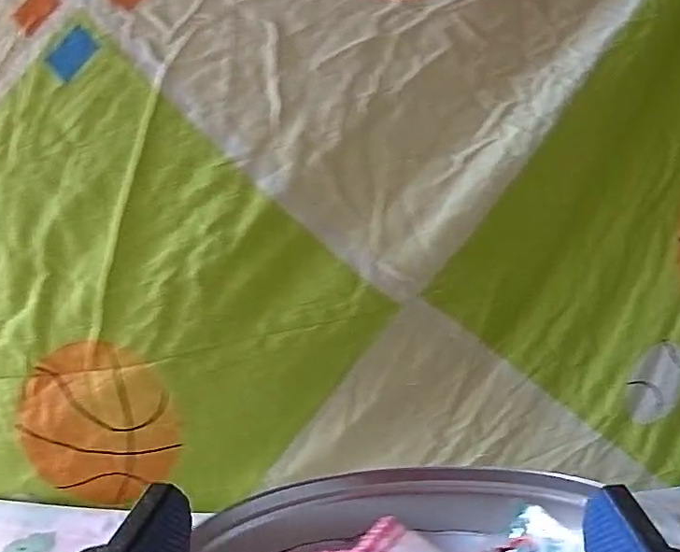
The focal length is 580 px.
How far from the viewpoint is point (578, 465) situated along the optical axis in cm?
42.8

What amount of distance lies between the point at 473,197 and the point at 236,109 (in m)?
0.18

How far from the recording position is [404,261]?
40.8 centimetres

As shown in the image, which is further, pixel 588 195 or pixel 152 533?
pixel 588 195

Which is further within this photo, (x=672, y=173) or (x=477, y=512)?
(x=672, y=173)

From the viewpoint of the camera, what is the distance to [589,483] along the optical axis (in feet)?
1.01

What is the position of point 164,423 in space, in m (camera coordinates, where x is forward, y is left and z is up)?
(0.421, 0.138, -0.112)

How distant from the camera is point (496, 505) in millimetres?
352

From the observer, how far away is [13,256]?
0.40 m

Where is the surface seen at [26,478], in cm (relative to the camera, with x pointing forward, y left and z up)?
(43.1, 28.1, -17.0)

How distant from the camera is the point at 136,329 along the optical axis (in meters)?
0.41

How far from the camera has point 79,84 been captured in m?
0.40

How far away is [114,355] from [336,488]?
0.633 feet

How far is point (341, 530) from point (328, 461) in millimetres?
85

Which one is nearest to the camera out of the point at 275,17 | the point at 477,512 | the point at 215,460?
the point at 477,512

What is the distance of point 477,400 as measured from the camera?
43.6 centimetres

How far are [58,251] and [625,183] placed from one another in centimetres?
45.0

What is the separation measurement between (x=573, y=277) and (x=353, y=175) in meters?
0.19

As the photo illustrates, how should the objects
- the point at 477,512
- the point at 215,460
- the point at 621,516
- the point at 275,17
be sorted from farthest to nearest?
the point at 215,460 → the point at 275,17 → the point at 477,512 → the point at 621,516

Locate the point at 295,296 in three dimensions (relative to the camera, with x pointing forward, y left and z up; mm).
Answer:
(410, 32, -14)

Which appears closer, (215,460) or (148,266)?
(148,266)

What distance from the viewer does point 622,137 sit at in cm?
41.5

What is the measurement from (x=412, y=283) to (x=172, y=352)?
18.3cm
